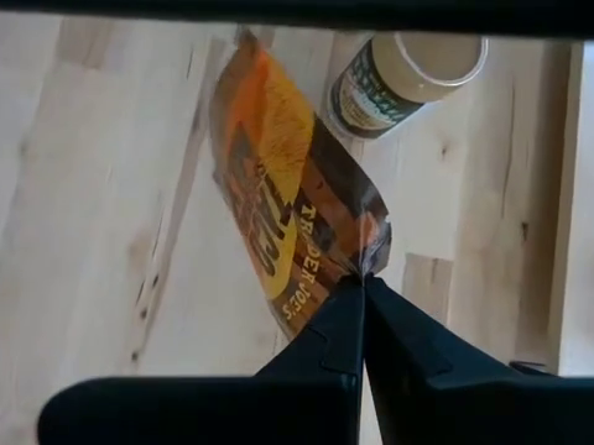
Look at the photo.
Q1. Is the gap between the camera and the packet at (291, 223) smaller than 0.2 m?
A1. yes

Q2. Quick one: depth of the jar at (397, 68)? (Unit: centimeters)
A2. 20.5 cm or so.

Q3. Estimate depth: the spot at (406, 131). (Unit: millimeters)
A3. Depth: 315 mm.

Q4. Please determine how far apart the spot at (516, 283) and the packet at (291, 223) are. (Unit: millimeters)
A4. My estimate is 288 mm.

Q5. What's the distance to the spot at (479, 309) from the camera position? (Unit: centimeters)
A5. That's 31.7 cm.

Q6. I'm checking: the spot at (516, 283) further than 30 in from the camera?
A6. no

